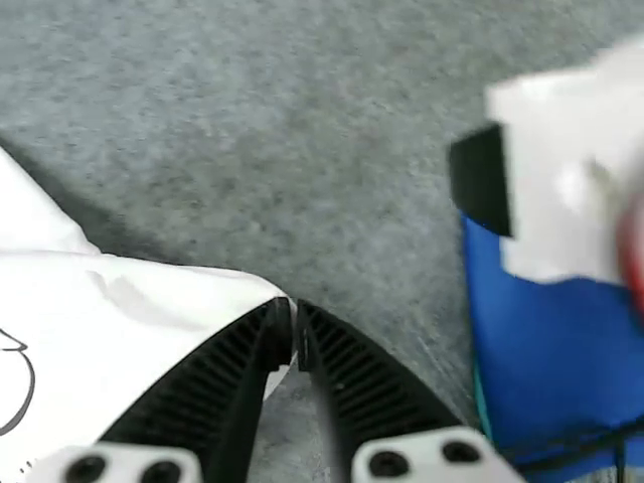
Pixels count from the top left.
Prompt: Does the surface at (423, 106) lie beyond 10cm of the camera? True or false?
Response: true

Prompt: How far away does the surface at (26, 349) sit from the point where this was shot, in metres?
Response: 0.178m

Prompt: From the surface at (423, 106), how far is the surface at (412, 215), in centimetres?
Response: 7.4cm

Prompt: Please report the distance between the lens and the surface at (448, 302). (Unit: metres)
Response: 0.271m

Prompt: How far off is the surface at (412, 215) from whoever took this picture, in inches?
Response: 11.1in

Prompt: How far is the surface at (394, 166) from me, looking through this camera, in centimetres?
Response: 28.7cm

